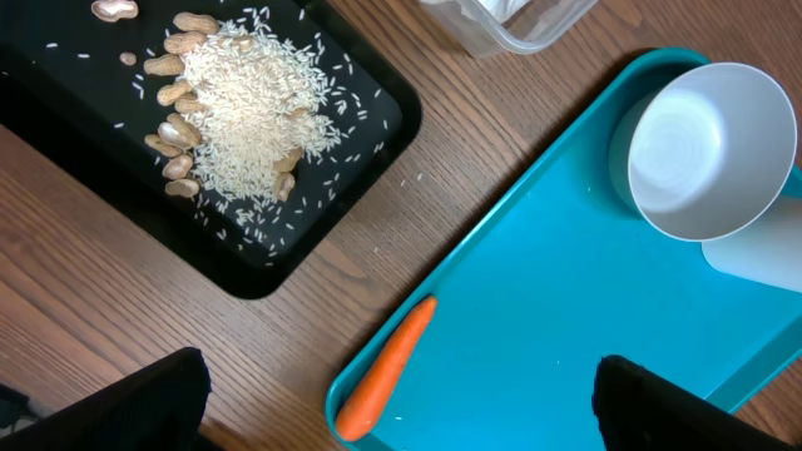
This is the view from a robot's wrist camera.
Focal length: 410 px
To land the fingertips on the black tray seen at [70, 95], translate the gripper 22.7 cm to the left, 3.1 cm up and 21.6 cm forward.
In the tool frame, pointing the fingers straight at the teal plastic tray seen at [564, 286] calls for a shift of 13.6 cm to the right and 12.3 cm down.
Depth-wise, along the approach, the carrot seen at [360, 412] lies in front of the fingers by 15.2 cm.
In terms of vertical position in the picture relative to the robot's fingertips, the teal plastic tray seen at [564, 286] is further up.
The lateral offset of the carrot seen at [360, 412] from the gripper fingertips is 3.3 cm to the left.
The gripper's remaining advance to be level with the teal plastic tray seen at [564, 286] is 21.2 cm.
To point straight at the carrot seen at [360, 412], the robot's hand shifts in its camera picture down.
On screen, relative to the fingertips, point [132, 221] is higher.
